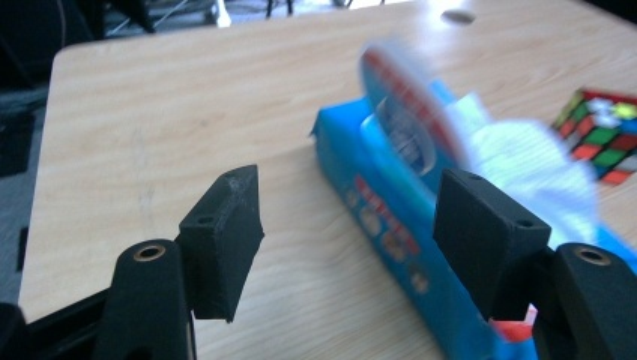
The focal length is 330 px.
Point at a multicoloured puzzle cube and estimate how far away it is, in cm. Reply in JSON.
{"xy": [595, 123], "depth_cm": 25.4}
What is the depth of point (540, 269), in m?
0.067
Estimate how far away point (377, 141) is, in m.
0.207
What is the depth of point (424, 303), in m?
0.194
